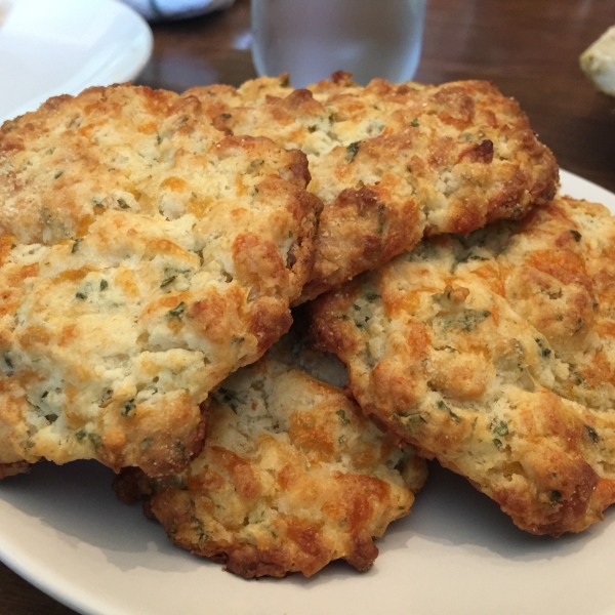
Question: Kindly provide the distance between the surface at <209, 498> and the cheddar garlic biscuit @ <393, 159>. (in cm)
Answer: 7.6

Question: Kindly provide the distance between the surface at <155, 186> and the surface at <434, 325>. (in cm)
Answer: 6.0

Question: If I'm looking through this camera, how far away is the surface at <209, 498> (cm)?
Answer: 18.3

